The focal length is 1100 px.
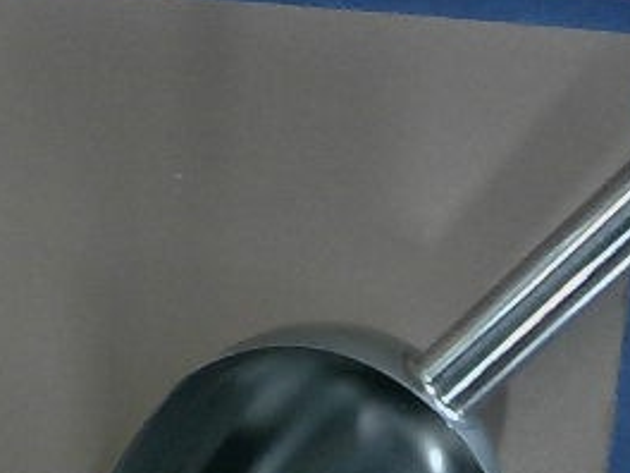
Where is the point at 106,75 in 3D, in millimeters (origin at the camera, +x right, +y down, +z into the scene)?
(-59, -46, 310)

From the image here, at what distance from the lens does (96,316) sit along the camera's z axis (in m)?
0.323

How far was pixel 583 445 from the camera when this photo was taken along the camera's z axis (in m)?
0.310

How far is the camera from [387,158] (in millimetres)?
303

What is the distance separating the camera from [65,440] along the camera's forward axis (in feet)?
1.088

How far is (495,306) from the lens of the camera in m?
0.260

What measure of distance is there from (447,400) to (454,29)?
99mm

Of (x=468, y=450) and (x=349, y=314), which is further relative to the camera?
(x=349, y=314)

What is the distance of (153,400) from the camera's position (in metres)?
0.326

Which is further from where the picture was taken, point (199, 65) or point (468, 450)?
point (199, 65)

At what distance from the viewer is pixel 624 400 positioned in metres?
0.306

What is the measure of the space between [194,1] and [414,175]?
0.256 feet

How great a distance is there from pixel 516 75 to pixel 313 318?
89 mm

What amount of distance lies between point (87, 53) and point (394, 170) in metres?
0.093

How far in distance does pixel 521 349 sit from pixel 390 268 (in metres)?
0.058

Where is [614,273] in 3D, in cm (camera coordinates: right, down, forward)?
(6.8, 0.8, 25.1)

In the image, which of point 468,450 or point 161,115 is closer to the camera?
point 468,450

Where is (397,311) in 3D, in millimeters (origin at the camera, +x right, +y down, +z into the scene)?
(23, 21, 311)

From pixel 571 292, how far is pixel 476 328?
0.079ft

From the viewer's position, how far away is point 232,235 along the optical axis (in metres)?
0.314

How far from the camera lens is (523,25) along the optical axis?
29.2cm
